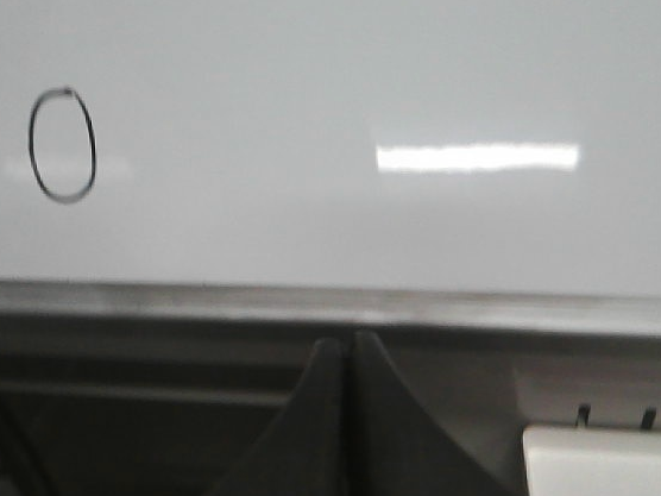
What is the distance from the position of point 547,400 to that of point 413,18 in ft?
0.825

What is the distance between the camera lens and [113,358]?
0.412 m

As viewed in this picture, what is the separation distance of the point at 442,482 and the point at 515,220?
234 millimetres

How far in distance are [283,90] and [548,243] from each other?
0.154 meters

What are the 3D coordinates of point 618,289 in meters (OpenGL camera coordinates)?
(0.140, -0.020, -0.282)

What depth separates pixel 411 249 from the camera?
0.298 meters

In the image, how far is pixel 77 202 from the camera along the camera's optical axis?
1.087 ft

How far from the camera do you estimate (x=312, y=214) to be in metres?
0.305

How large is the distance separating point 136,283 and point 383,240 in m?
0.141

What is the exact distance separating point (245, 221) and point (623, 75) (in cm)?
19.8

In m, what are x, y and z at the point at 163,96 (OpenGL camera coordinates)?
(-0.089, 0.081, -0.312)

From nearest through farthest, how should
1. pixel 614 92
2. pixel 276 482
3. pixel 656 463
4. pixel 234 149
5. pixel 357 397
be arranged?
pixel 276 482
pixel 357 397
pixel 614 92
pixel 234 149
pixel 656 463

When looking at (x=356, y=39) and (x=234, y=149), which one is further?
(x=234, y=149)

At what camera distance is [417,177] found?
0.291m

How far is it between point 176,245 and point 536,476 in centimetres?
26.4

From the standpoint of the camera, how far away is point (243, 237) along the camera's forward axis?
1.032 feet

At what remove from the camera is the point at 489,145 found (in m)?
0.282

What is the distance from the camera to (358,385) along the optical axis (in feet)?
0.308

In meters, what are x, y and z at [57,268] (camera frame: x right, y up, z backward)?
(-0.155, -0.011, -0.339)

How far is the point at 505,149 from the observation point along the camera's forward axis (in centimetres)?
28.0

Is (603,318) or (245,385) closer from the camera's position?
(603,318)

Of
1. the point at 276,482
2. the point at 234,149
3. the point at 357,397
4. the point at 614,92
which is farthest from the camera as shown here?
the point at 234,149

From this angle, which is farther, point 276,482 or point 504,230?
point 504,230
